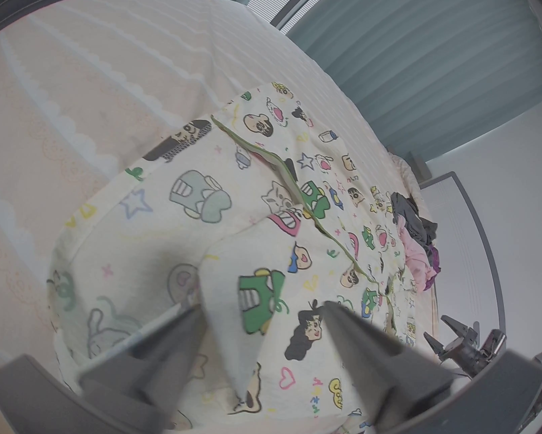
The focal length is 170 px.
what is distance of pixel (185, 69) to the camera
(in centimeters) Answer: The depth is 16.7 centimeters.
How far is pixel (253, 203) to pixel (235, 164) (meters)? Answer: About 0.043 meters, straight-line.
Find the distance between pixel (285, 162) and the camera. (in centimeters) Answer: Around 21.3 centimeters.
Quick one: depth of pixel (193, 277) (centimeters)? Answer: The depth is 10.2 centimeters.
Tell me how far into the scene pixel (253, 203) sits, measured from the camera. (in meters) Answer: Its depth is about 0.159 meters.
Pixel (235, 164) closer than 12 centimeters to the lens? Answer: Nope.
